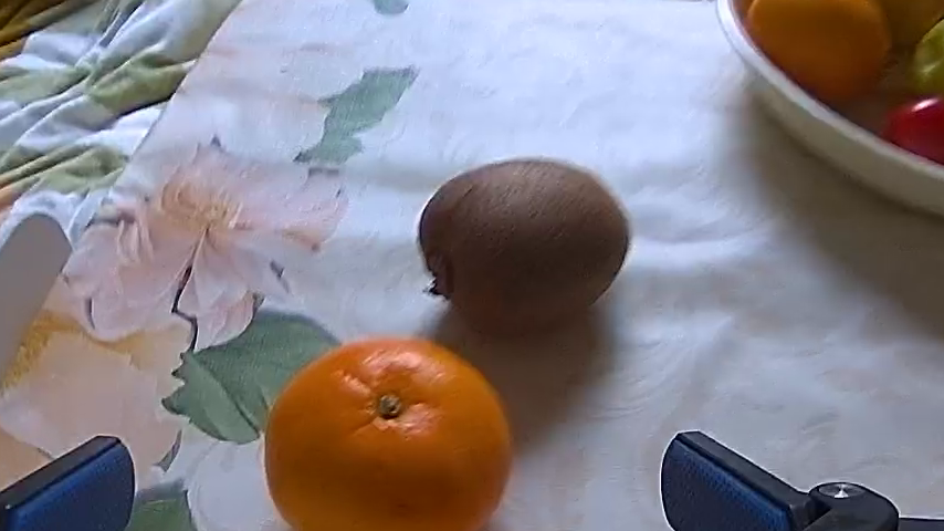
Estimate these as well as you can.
Query: Before I do anything, I need to know how wide the kiwi at column 525, row 245 is.
Result: about 6.1 cm
Query: what is distance of the orange at column 385, row 451 to the camera
Result: about 17.3 cm
Query: distance from camera to the bowl at column 939, row 190?
Result: about 22.5 cm
